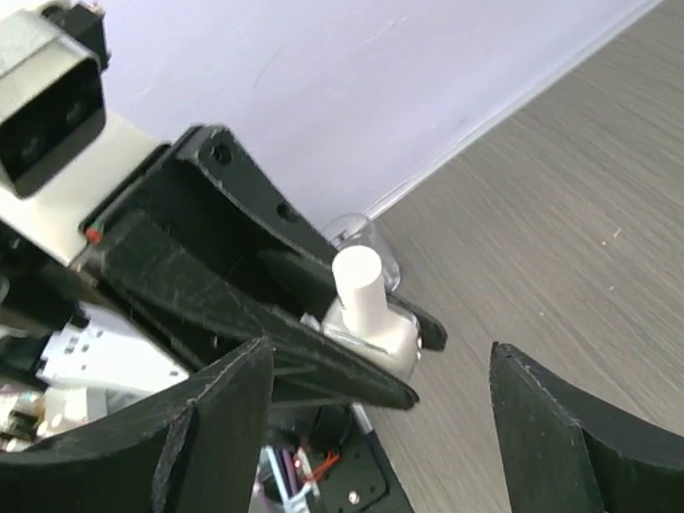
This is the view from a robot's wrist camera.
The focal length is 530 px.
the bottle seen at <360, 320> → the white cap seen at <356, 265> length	0.024 m
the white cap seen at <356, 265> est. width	0.015 m
